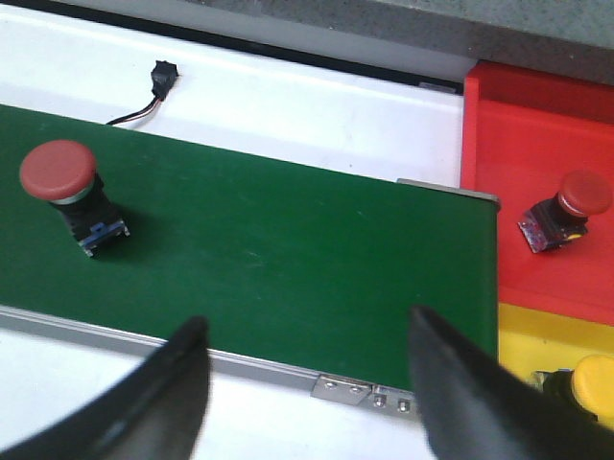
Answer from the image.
Taken left-right from the claw, the yellow button at column 593, row 373 is located 17.2 cm right.
Using the gripper's own axes, the move from the fingertips to the red button at column 59, row 168 is 13.2 cm left, 0.8 cm up and 14.4 cm forward.
Along where the gripper points, the separation between its tips and the yellow button at column 593, row 373 is 14.2 cm.
Looking through the wrist camera, the vertical separation between the gripper's forward line and the yellow button at column 593, row 373 is 11.9 cm down.
